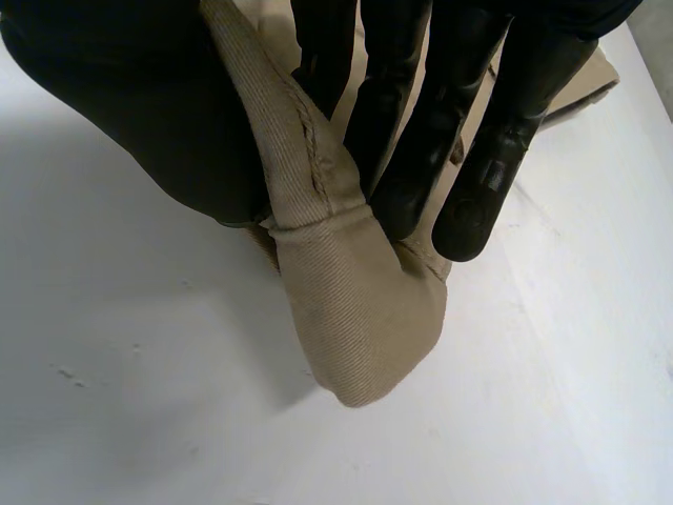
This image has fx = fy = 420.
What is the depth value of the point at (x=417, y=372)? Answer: Estimated at 16.6 centimeters.
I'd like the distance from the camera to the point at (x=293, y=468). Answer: Roughly 12.7 centimeters from the viewpoint.
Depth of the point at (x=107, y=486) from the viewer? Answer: Roughly 10.1 centimeters from the viewpoint.
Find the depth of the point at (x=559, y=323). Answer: 23.9 centimeters or so.
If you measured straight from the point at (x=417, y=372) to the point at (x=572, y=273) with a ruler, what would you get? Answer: ~15.9 centimeters
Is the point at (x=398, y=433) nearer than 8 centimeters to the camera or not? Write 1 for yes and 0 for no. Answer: 0
